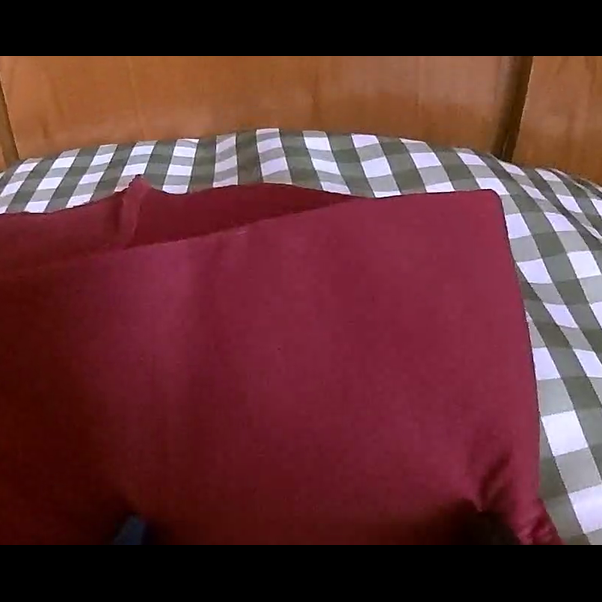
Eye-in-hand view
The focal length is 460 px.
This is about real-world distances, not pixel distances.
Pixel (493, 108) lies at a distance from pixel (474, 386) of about 11 inches.
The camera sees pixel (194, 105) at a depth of 12 inches.
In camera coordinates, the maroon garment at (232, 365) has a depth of 5 inches.
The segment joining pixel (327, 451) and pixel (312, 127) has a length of 11 inches.
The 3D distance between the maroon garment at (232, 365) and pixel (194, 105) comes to 10 inches.
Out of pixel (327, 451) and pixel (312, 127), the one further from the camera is pixel (312, 127).
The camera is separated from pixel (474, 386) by 5 inches.
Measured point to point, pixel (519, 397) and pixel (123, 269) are 5 inches apart.
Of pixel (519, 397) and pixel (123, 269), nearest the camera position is pixel (519, 397).
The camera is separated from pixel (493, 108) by 13 inches.
